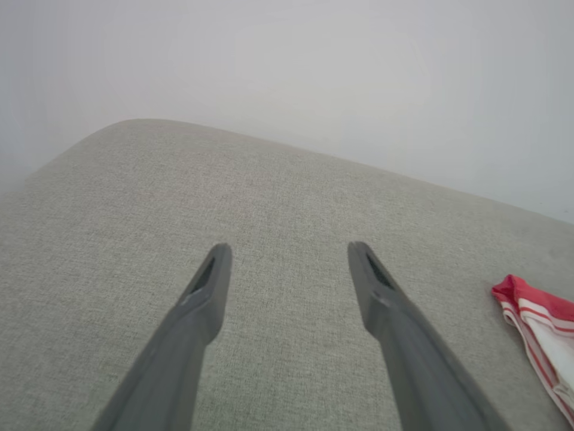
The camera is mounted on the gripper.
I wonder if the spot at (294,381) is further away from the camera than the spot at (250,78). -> No.
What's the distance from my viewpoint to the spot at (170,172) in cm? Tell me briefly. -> Somewhere near 32.7 centimeters.
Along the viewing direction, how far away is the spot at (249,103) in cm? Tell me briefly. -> Maybe 55.6 centimeters.
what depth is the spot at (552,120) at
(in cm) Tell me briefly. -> It's about 52.2 centimeters away.
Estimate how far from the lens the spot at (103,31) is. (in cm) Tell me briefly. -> Around 49.6 centimeters.
